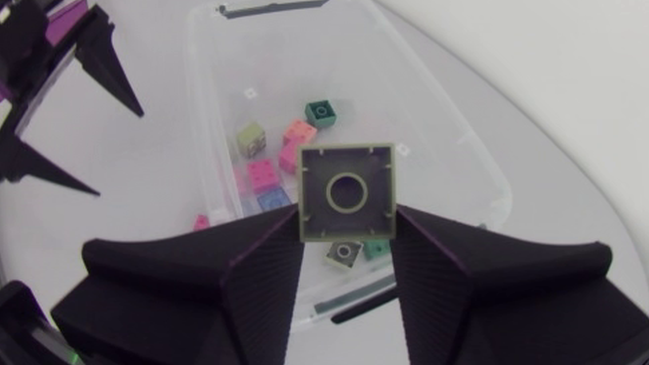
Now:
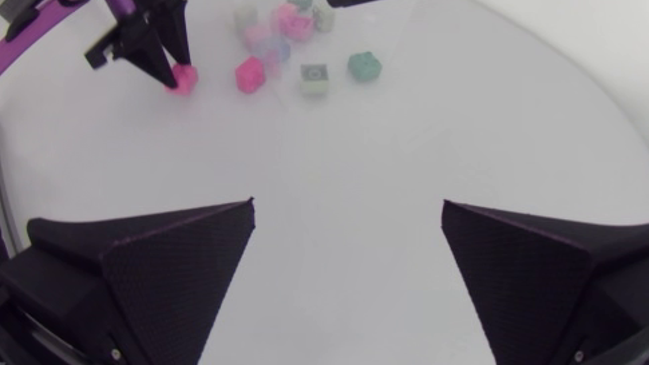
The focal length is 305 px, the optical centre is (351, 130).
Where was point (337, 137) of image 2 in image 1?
[333, 330]
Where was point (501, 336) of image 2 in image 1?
on the gripper
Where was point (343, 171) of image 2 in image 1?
out of view
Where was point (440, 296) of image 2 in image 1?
out of view
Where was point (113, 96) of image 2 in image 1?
[101, 209]
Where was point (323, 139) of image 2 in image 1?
[317, 331]
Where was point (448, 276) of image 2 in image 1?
out of view
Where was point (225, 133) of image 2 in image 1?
hidden
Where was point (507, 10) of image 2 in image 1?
[560, 133]
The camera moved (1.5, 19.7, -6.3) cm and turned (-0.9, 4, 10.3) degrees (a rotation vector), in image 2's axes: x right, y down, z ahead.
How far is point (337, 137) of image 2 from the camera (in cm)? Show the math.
Same point in image 1: (333, 330)
Lens distortion: too large to triangulate
Depth ~ 33.1 cm
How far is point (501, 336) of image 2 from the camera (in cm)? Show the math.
Same point in image 1: it moves with the camera, so can't triangulate
Depth ~ 6.0 cm
